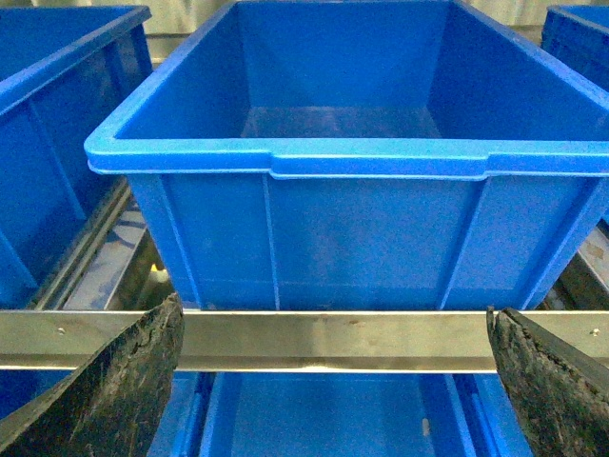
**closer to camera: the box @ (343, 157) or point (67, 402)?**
Point (67, 402).

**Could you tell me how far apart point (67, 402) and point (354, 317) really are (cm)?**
Roughly 23.8 centimeters.

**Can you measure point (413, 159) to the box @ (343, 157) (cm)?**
Roughly 3.8 centimeters.

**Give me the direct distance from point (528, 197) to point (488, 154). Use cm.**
Roughly 5.5 centimeters.

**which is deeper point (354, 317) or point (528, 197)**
Point (354, 317).

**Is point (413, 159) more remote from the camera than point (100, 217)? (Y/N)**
N.

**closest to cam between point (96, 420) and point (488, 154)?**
Point (96, 420).

